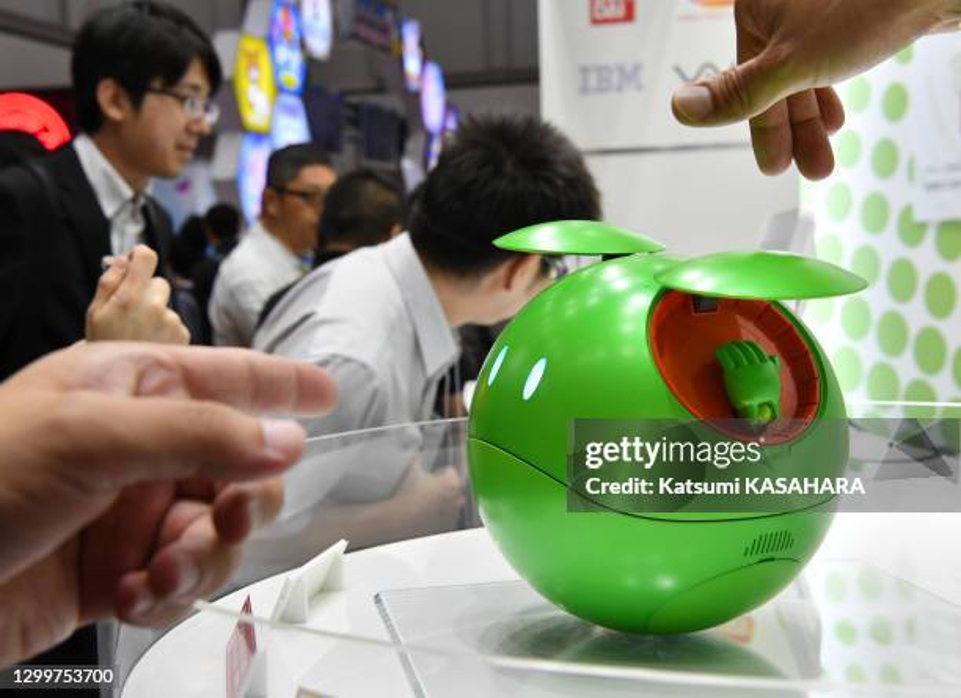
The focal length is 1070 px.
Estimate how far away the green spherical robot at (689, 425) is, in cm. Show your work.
Opposite edges: (630, 231), (630, 633)
Physical size ≈ 24.7 cm
Size in pixels = 633 − 231 = 402 px
Depth = focal length × physical size ÷ size in pixels = 1070 × 24.7 ÷ 402 = 65.7 cm
